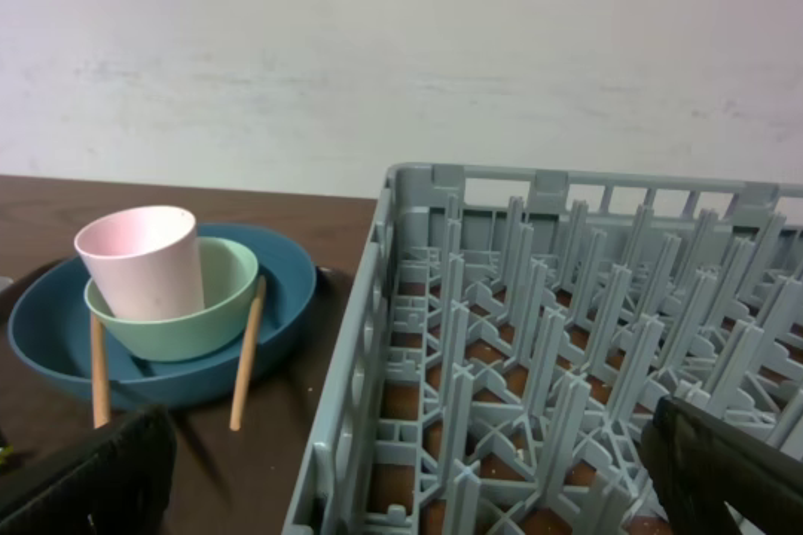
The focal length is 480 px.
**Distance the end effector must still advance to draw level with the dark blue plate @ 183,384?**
roughly 154 millimeters

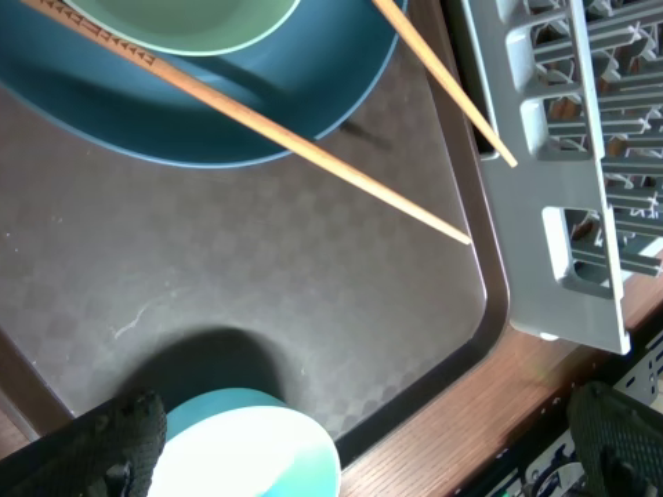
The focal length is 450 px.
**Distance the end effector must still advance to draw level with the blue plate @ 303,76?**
roughly 181 millimeters

